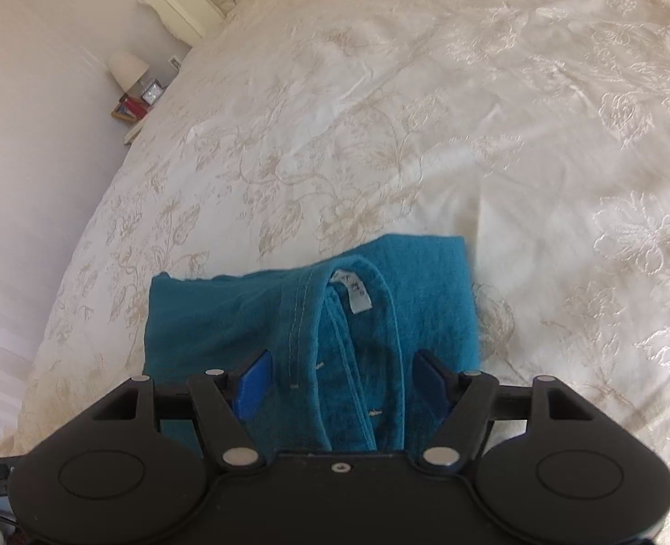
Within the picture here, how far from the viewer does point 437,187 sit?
244mm

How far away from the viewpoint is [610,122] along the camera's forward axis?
185 mm

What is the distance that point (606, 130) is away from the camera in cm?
18.5

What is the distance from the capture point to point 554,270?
17.1cm

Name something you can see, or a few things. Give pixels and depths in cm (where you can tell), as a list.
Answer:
- pants (311, 326)
- white label (357, 293): 16.9 cm

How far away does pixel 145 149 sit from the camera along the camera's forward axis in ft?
2.550

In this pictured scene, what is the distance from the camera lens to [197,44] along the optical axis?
4.407ft

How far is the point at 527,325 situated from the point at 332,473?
0.514ft

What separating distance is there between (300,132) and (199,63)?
40.75 inches

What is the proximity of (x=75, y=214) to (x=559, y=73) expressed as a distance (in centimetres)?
184.1

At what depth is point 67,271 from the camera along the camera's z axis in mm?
671

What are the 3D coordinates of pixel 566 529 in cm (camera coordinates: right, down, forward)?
(3.5, 3.9, 3.1)

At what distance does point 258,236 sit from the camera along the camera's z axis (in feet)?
1.078

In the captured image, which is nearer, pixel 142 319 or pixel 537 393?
pixel 537 393

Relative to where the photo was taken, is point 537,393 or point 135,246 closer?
point 537,393

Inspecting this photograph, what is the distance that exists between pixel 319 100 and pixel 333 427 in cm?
38.8

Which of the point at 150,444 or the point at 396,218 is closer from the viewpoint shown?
the point at 150,444

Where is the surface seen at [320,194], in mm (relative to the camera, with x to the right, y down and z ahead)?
(-14, -72, 309)
